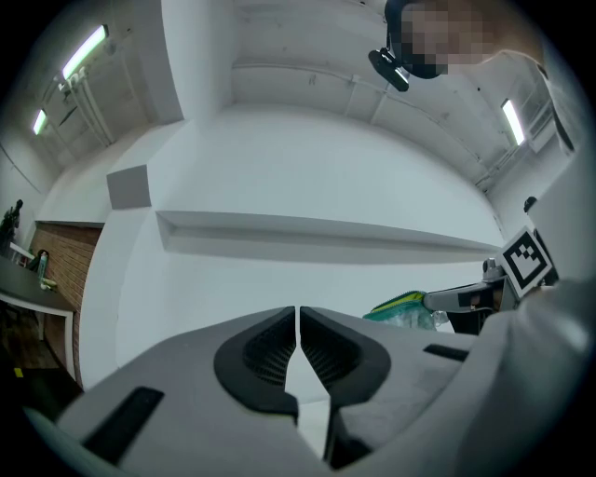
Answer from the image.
Operator: I'm trying to tell which is farther from the camera, the point at 271,224 or the point at 390,194.
A) the point at 271,224 B) the point at 390,194
Robot: B)
Operator: Which one is closer to the lens, the point at 199,251 or the point at 203,321, in this image?
A) the point at 199,251 B) the point at 203,321
Robot: B)
Operator: What's the range from the camera to the point at 206,232?
A) 357 mm B) 668 mm
Robot: B)
Operator: From where this photo was taken, how far away is the point at 317,289?
A) 628 mm B) 347 mm
Robot: A)
Operator: Say the depth of the point at 218,265.
A) 365 mm B) 609 mm
Robot: B)
Operator: The point at 203,321 from the point at 317,289, distance?
A) 532 mm B) 1106 mm C) 256 mm
Robot: A)
